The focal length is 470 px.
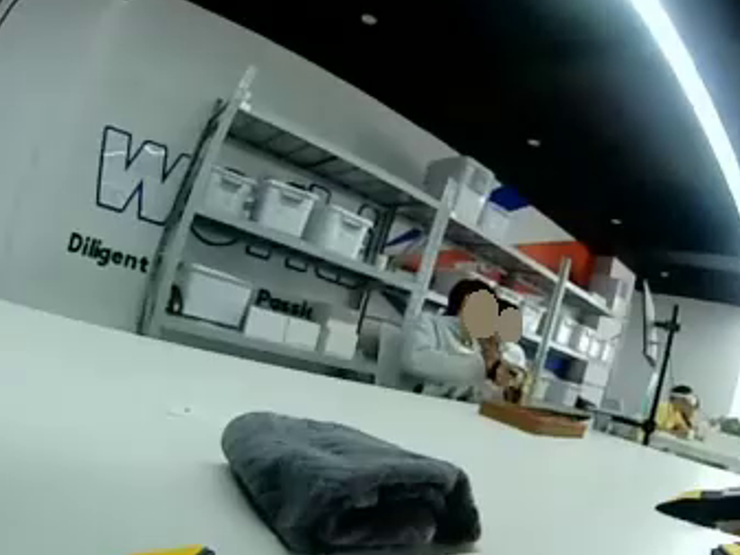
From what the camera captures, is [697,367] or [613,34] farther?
[697,367]

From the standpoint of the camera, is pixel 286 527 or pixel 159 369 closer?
pixel 286 527

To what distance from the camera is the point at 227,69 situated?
2.700 m

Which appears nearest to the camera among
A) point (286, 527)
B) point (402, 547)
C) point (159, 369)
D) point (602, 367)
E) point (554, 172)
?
point (286, 527)

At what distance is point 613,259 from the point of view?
498.9 centimetres

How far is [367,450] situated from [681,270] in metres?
6.115

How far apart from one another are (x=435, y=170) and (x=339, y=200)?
0.767 metres

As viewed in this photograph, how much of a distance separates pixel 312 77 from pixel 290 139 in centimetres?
82.1

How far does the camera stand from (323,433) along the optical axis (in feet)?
1.462

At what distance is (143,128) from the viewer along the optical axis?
2.442 meters

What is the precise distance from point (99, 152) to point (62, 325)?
1881 mm

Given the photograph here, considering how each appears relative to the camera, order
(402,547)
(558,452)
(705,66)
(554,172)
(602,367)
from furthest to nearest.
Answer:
(602,367) > (554,172) > (705,66) > (558,452) > (402,547)

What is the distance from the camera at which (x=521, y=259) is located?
11.434 feet

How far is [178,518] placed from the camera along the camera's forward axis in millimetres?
293

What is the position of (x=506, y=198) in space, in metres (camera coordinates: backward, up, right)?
(-4.275, 0.777, 1.267)

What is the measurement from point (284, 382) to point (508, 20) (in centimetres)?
237.7

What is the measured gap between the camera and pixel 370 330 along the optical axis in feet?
10.630

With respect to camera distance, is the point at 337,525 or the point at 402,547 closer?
the point at 337,525

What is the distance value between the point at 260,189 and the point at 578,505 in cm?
220.5

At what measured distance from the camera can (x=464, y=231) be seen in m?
3.295

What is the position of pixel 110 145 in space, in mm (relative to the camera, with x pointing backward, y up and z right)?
(-2330, 801, -1520)

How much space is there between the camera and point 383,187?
298.8cm

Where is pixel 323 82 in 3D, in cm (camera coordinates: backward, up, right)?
(-309.6, 138.3, -36.8)
